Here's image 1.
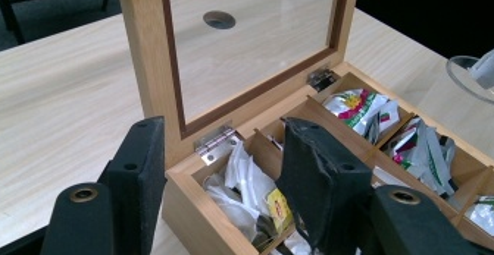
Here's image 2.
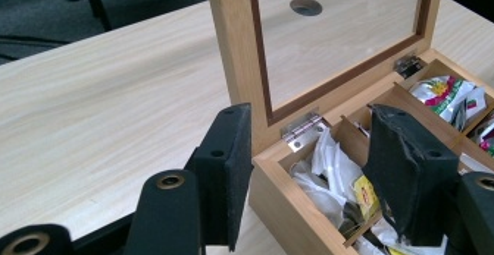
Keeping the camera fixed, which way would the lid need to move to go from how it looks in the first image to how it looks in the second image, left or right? right
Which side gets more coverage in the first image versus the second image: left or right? right
